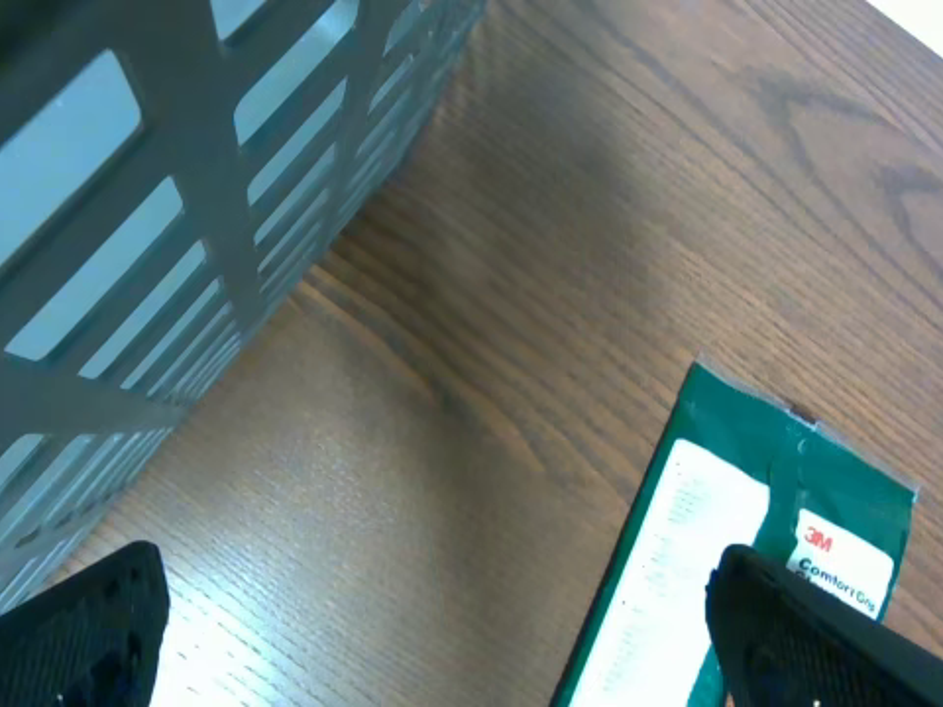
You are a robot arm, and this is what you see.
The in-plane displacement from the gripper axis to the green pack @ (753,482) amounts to 15.4 centimeters to the right and 11.7 centimeters down.
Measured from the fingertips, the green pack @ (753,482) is 26.2 centimeters away.
